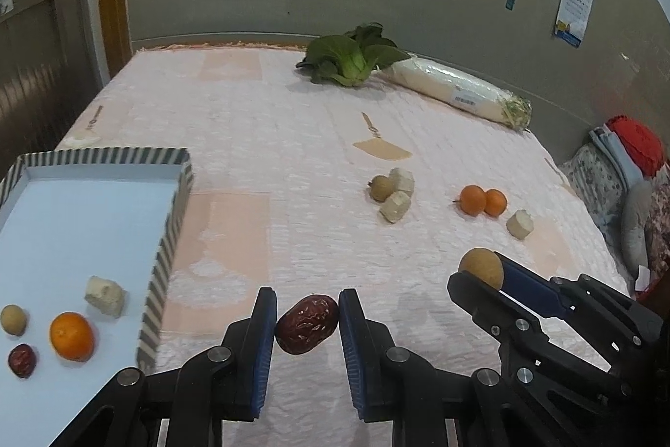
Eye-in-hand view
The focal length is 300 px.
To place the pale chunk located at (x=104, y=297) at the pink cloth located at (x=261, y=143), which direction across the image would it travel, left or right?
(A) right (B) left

A

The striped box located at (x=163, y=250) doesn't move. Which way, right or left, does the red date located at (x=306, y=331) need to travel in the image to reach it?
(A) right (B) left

B

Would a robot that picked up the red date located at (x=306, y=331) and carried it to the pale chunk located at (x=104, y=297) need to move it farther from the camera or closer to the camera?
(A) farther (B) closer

A

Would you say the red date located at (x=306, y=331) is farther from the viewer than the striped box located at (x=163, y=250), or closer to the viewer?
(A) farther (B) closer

B

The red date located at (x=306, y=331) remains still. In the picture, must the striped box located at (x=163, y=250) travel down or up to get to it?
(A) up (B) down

B

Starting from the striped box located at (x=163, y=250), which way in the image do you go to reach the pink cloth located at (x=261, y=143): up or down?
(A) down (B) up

B

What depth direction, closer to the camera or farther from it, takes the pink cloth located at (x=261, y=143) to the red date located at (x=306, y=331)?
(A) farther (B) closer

B

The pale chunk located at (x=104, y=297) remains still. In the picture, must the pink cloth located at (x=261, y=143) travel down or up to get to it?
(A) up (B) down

B

